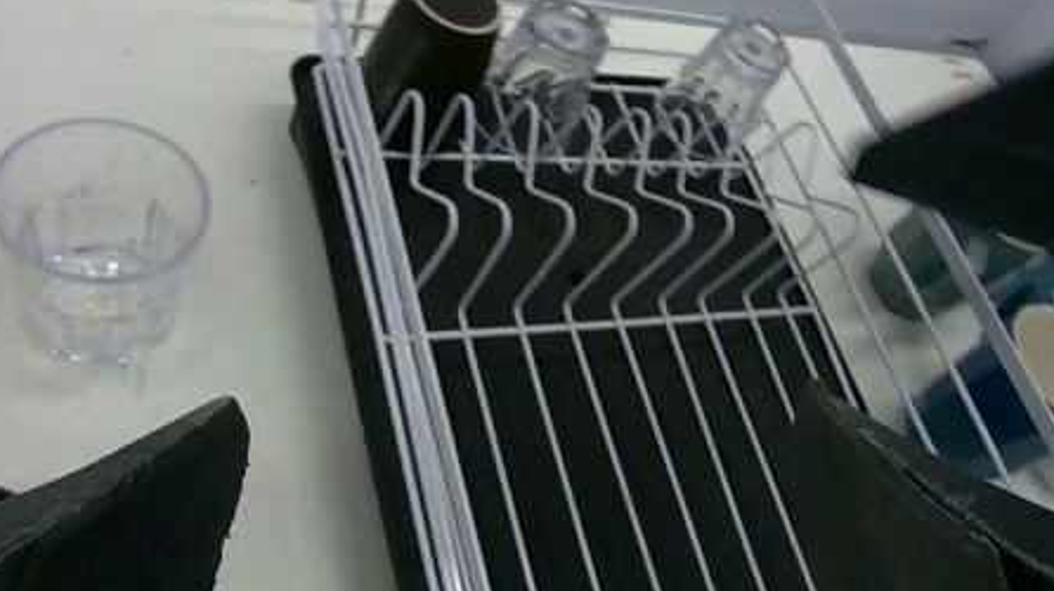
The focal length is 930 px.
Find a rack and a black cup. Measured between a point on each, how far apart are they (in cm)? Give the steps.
Rack: at (608, 303), depth: about 50.0 cm
Black cup: at (440, 31), depth: about 43.7 cm
Gap in the image plane: about 15.3 cm
Depth gap = 50.0 - 43.7 = 6.3 cm
Total distance = sqrt(gap in the image plane^2 + depth gap^2) = sqrt(15.3^2 + 6.3^2) = 16.5 cm
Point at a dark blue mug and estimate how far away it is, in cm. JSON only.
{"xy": [1012, 268], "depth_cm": 59.8}
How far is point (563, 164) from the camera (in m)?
0.54
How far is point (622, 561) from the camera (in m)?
0.42
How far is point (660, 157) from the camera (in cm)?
58.2
